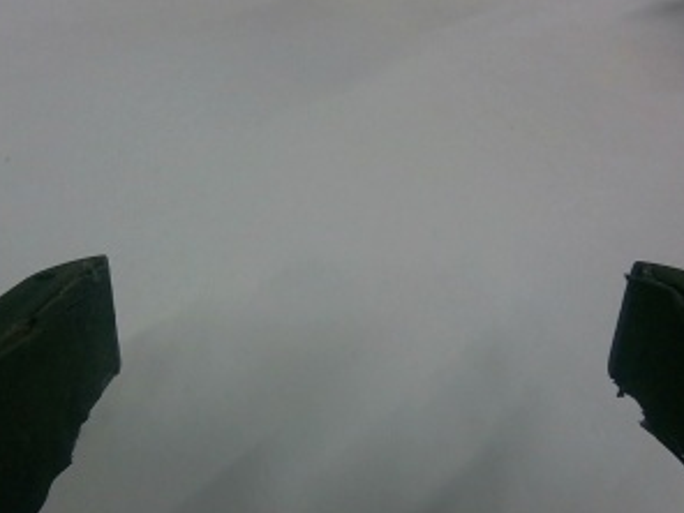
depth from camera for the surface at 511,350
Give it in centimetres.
The depth is 15.6 cm.
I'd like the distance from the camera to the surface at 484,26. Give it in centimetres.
That's 30.3 cm.
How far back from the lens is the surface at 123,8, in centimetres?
Roughly 27.0 cm.
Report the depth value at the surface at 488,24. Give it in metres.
About 0.306 m from the camera.
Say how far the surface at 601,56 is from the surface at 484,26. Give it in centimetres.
Straight line: 6.9 cm.
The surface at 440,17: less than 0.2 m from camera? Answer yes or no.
No
